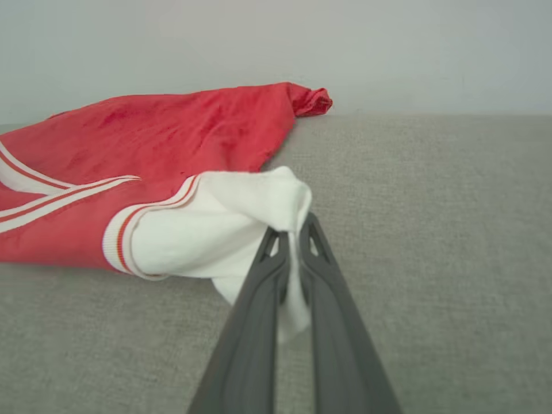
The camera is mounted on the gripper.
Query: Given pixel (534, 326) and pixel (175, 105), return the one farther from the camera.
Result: Pixel (175, 105)
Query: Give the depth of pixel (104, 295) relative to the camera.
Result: 17.8 cm
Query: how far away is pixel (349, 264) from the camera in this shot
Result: 16.7 cm
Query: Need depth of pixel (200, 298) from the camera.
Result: 16.7 cm
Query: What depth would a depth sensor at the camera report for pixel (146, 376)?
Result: 14.3 cm
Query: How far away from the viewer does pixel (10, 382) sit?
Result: 15.1 cm
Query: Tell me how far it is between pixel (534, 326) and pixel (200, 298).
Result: 17.8 cm
